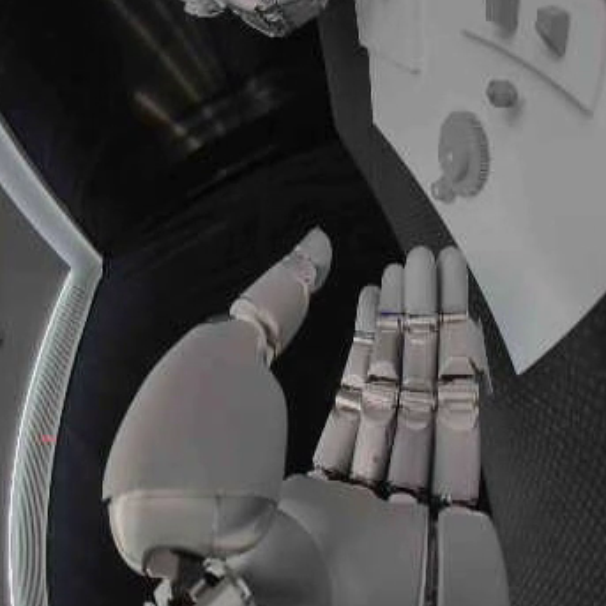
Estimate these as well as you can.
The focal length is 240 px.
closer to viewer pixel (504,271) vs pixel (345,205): pixel (504,271)
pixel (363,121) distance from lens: 445mm
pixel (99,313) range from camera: 1234mm
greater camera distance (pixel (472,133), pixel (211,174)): pixel (211,174)
